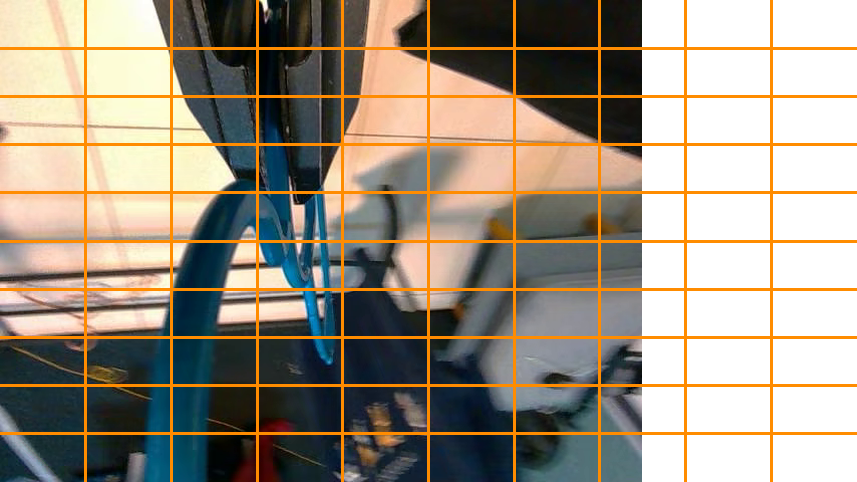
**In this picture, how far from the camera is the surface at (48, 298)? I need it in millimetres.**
993 millimetres.

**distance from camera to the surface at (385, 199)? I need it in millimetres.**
936 millimetres.

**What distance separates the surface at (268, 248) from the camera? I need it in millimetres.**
82 millimetres.

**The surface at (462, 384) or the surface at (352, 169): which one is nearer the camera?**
The surface at (462, 384).

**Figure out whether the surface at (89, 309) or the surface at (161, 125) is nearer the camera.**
The surface at (161, 125).

